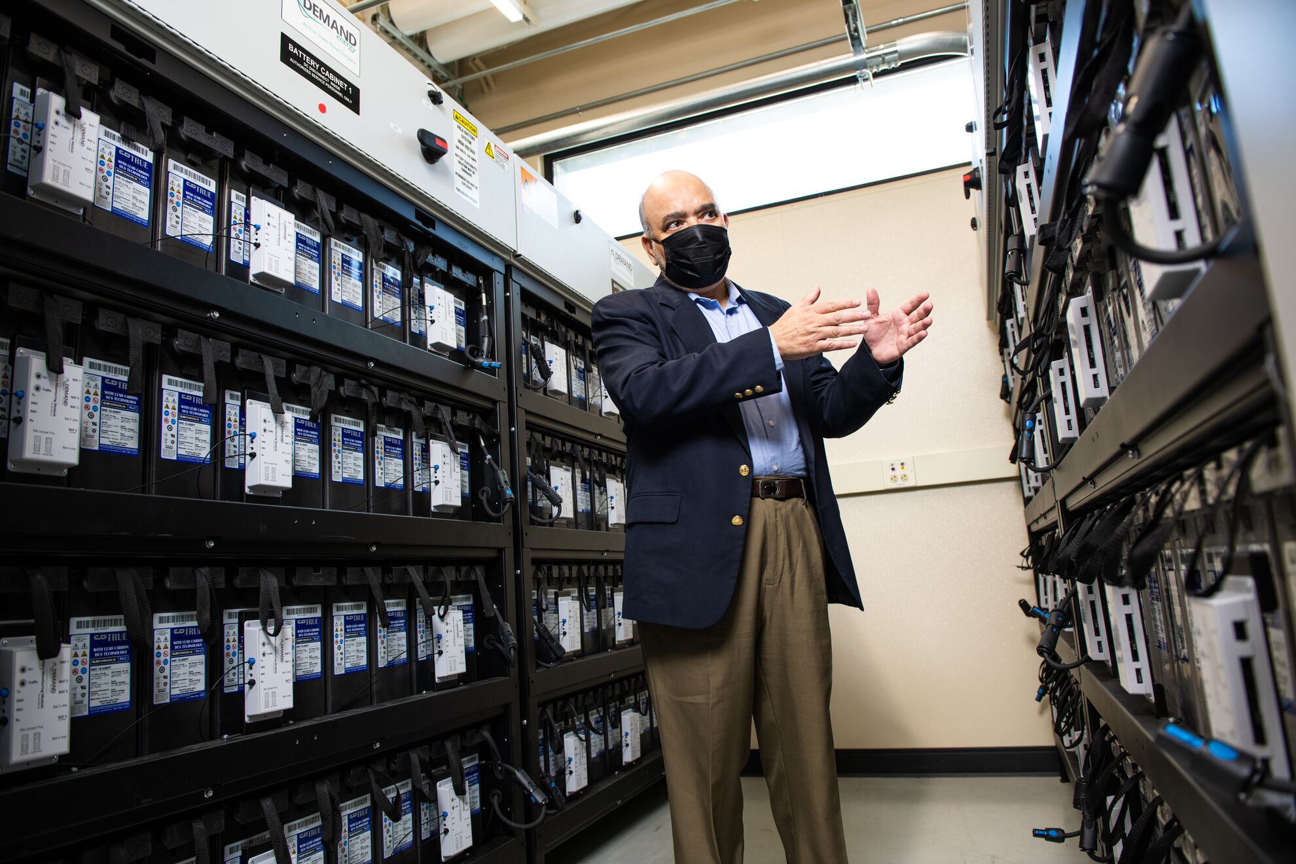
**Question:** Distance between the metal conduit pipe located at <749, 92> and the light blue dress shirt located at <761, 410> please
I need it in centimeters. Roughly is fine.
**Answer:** They're about 245 centimeters apart.

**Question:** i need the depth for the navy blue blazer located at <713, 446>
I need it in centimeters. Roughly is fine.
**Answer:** That's 196 centimeters.

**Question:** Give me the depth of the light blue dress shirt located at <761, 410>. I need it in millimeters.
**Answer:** Close to 2058 millimeters.

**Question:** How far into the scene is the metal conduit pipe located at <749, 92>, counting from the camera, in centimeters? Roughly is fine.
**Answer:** About 409 centimeters.

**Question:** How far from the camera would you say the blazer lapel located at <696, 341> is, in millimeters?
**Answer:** Maybe 2095 millimeters.

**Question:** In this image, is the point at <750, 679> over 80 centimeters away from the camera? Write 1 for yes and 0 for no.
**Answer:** 1

